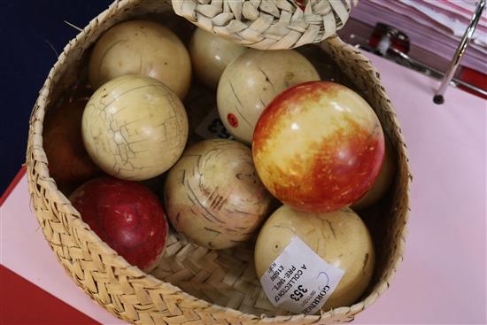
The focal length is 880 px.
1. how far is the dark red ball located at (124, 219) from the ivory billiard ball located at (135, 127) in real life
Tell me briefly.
Roughly 1.6 inches in a straight line.
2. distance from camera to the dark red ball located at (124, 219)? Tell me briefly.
Somewhere near 15.8 inches.
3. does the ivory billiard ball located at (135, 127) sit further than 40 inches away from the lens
no
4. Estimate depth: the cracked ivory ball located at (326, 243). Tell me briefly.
15.7 inches or so.
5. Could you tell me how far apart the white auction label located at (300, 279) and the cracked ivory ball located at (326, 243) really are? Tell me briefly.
~0.8 inches
